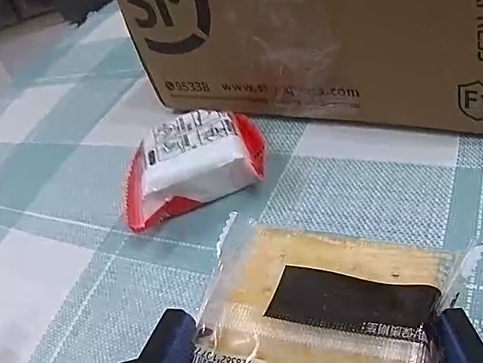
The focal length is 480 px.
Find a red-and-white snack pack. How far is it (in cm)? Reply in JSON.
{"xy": [198, 157], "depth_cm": 21.9}
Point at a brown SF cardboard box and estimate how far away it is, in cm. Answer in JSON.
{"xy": [379, 13], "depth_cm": 19.7}
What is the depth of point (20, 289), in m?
0.22
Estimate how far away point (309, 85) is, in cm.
24.3
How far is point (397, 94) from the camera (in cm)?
22.6
